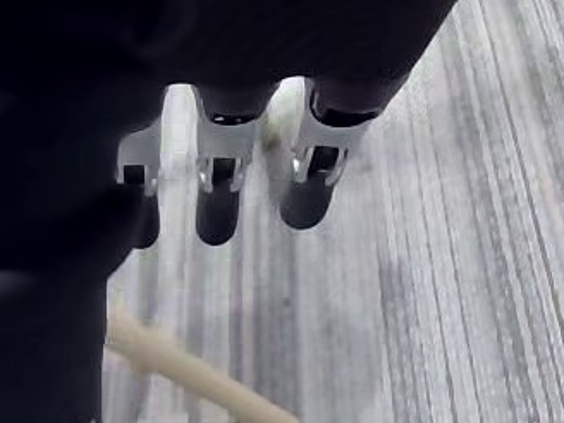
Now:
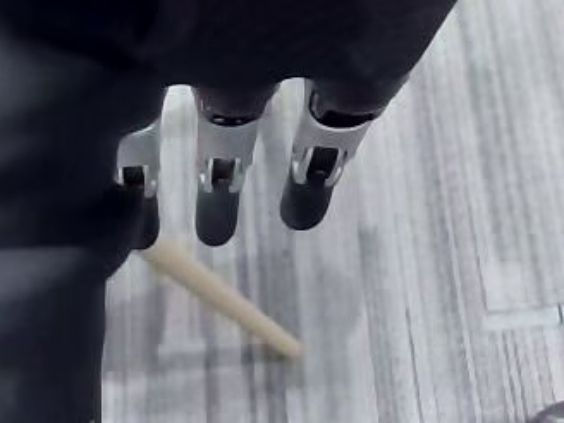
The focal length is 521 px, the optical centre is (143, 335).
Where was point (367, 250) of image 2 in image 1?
[389, 292]
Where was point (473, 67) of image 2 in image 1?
[531, 46]
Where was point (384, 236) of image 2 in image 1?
[413, 272]
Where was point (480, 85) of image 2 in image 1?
[542, 64]
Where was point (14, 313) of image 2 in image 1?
on the gripper
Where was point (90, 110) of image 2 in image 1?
on the gripper
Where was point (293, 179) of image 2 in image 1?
on the gripper
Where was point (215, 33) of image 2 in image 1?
on the gripper
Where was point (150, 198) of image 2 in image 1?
on the gripper
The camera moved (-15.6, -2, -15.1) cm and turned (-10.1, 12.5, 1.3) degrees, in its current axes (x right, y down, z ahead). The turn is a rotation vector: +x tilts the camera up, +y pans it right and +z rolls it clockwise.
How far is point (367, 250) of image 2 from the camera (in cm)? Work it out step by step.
In image 1: (389, 292)
Lens distortion: small
Without the rotation = (389, 292) rotated by (10.1, -12.5, -1.3) degrees = (264, 199)
Disparity in x = 264 - 367 = -103 px
Pixels from centre = 264 - 143 = 121 px
Depth = (focal length * move right - pixels from centre * move ahead) / disparity = (521 * (-15.6) - 121 * (-15.1)) / (-103) = (-8127.6 - (-1827.1)) / (-103) = -6300.5 / (-103) = 61.2 cm
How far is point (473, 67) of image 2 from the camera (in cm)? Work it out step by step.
In image 1: (531, 46)
Lens distortion: small
Without the rotation = (531, 46) rotated by (10.1, -12.5, -1.3) degrees = (402, -47)
Disparity in y = -47 - 67 = -114 px
Pixels from centre = -47 - 335 = -382 px
Depth = (focal length * move down - pixels from centre * move ahead) / disparity = (521 * (-2) - (-382) * (-15.1)) / (-114) = (-1042 - 5768.2) / (-114) = -6810.2 / (-114) = 59.7 cm
